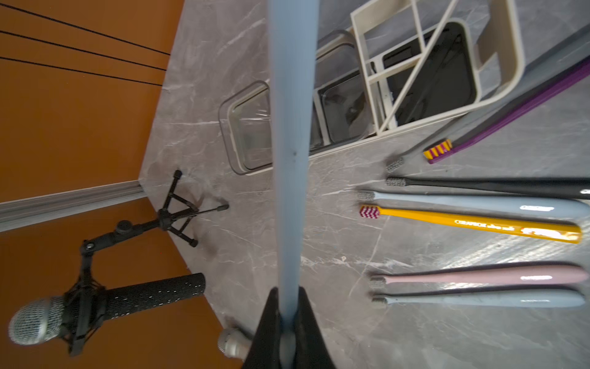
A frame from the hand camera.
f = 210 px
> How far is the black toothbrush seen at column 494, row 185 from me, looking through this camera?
195 millimetres.
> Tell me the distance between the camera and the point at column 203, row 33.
374 millimetres.
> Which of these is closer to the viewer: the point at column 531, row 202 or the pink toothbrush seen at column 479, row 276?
The point at column 531, row 202.
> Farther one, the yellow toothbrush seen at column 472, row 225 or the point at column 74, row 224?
The point at column 74, row 224.
